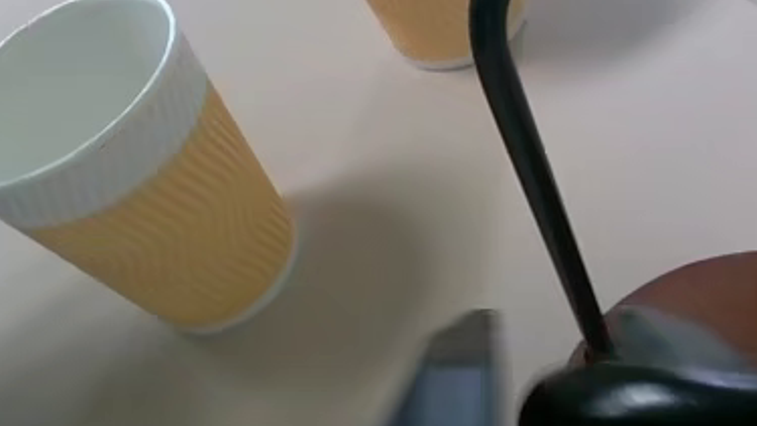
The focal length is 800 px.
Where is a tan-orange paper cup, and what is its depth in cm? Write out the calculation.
Position in the image: (168, 219)
Endpoints: (70, 261), (194, 58)
Size in the image = √((194 - 70)² + (261 - 58)²) = 238 px
Actual size ≈ 6.7 cm
Distance = focal length × actual size / size in the image = 800 × 6.7 / 238 = 22.5 cm
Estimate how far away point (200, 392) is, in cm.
25.0
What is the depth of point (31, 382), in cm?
27.3
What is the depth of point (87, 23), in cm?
24.4
